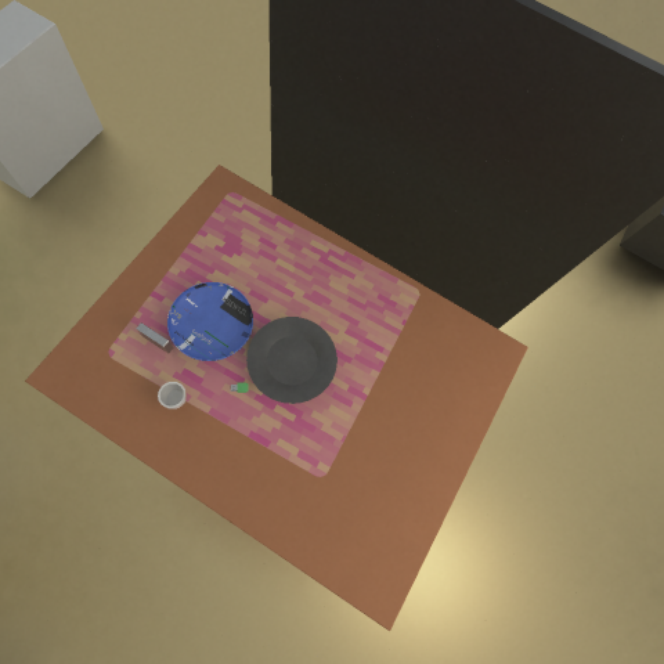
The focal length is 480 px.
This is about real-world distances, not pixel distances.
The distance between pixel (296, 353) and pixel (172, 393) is 9.5 in.
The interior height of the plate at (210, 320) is 0.8 in.
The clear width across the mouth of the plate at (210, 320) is 6.2 in.
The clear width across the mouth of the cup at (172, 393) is 1.6 in.
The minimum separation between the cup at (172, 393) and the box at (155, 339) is 2.5 in.
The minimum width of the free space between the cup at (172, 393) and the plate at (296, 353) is 4.6 in.
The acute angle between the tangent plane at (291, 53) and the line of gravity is 0 degrees.
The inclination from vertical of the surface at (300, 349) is 90 degrees.
